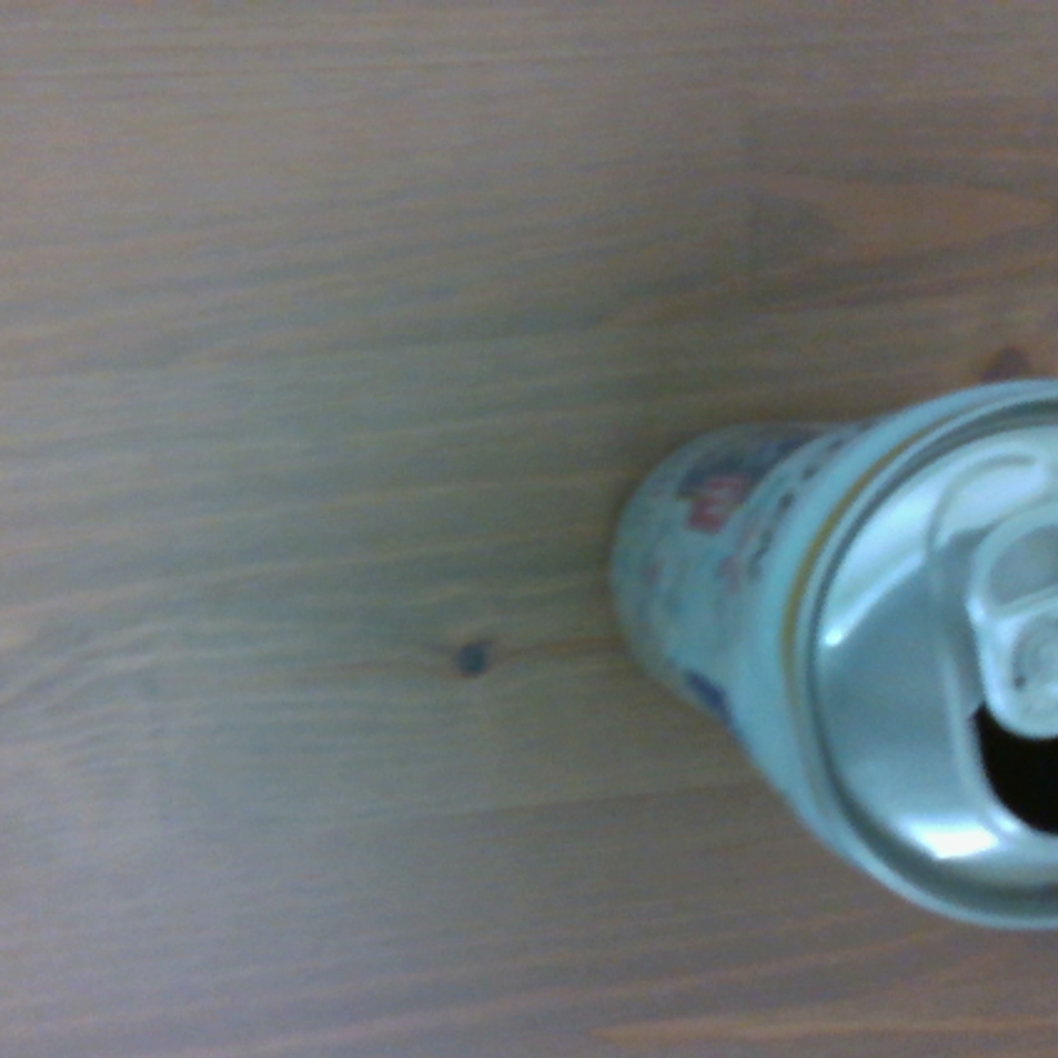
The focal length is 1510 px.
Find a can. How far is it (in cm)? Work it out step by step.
Pixel: (964, 660)
Edges: (948, 395), (948, 914)
Size in the image = 914 − 395 = 519 px
Physical size ≈ 5.2 cm
Distance from the camera = focal length × physical size ÷ size in the image = 1510 × 5.2 ÷ 519 = 15.1 cm
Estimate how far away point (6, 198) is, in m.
0.280
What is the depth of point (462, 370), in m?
0.286
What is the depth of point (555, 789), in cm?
29.3
